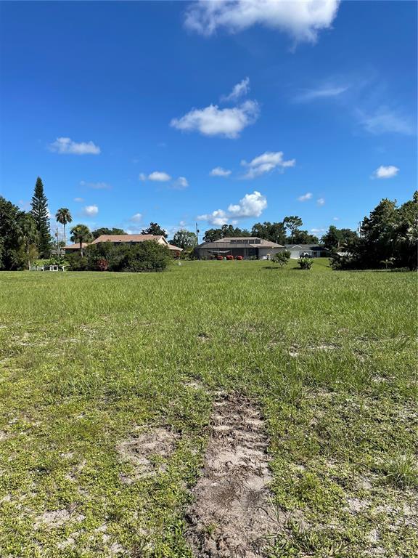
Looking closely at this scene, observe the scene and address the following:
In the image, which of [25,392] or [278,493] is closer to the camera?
[278,493]

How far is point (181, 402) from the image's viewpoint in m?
3.42

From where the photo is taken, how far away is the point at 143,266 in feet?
113

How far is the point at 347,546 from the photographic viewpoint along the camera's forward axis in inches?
71.8

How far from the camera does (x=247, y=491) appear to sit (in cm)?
225

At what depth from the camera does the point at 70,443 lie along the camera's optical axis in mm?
2750

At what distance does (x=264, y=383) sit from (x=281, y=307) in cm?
447

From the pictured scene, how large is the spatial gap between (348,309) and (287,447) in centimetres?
546

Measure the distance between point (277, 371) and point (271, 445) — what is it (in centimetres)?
146

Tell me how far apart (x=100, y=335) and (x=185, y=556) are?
4.64 meters

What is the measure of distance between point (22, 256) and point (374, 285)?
38765mm

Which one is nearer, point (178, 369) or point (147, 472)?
point (147, 472)

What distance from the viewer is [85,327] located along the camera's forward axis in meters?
6.76

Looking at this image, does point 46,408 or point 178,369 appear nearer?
point 46,408

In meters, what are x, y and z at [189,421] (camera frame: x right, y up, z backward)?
(-0.17, -1.26, -3.09)

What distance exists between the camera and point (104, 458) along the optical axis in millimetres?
2551

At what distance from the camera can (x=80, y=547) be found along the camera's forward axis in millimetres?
1849

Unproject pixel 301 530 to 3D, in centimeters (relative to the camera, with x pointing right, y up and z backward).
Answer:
(51, -138, -192)

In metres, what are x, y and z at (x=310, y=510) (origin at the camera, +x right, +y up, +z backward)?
(0.60, -1.35, -2.04)

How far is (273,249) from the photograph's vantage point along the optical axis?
259 feet

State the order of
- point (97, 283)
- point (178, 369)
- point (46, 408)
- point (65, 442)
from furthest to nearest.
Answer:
point (97, 283)
point (178, 369)
point (46, 408)
point (65, 442)

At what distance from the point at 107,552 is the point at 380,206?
4764 cm

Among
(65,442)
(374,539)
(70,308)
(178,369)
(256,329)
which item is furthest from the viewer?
(70,308)
